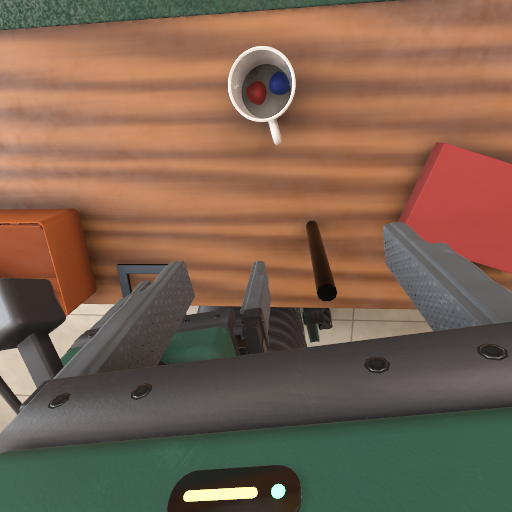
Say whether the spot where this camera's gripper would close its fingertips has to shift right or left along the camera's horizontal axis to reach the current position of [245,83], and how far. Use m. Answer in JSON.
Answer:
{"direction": "left", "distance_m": 0.031}

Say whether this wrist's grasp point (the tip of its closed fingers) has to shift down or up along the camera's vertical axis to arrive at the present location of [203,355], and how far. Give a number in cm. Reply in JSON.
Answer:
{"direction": "down", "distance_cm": 5.0}

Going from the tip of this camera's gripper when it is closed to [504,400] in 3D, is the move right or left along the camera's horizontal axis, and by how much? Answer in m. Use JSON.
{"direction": "right", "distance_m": 0.024}

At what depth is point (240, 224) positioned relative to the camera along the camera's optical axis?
0.607 meters

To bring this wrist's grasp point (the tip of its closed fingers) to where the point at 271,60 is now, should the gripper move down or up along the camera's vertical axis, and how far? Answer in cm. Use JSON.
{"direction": "up", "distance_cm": 28.7}

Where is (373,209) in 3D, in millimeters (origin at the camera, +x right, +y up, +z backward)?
(206, 81, -574)

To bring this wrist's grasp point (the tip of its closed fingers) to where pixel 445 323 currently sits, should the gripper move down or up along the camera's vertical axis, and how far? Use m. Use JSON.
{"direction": "down", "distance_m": 0.018}

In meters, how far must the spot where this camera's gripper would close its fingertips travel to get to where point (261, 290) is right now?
0.079

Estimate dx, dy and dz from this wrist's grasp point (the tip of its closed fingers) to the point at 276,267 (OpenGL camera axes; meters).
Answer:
(0.025, -0.018, -0.447)

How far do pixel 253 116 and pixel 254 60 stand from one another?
74 millimetres

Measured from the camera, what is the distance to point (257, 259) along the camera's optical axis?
630 mm

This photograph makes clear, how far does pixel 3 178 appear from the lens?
0.619m

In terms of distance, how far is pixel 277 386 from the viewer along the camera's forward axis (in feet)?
0.213

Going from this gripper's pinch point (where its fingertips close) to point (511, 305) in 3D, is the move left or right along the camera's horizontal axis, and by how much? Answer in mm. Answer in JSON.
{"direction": "right", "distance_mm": 54}

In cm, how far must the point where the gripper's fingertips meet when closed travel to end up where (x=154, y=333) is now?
7.9

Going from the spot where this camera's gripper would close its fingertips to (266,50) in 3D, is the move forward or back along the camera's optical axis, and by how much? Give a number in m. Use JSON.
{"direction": "forward", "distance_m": 0.238}

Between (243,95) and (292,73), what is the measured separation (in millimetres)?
119

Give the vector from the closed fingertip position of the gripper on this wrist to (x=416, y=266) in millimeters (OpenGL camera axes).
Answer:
(47, 0, 59)

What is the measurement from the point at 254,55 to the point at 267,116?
0.329 feet

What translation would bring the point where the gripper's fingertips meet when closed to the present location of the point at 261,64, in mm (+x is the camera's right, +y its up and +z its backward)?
(-7, 298, -320)
